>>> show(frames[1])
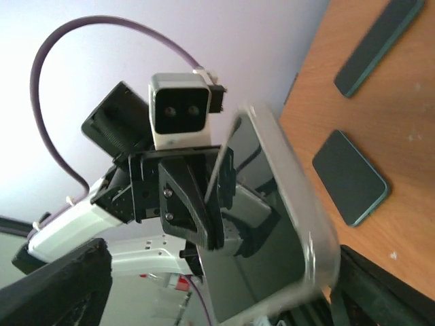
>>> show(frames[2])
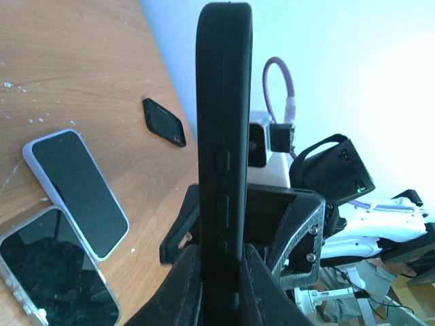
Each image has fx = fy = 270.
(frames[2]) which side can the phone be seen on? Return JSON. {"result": "left"}
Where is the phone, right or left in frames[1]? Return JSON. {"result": "right"}
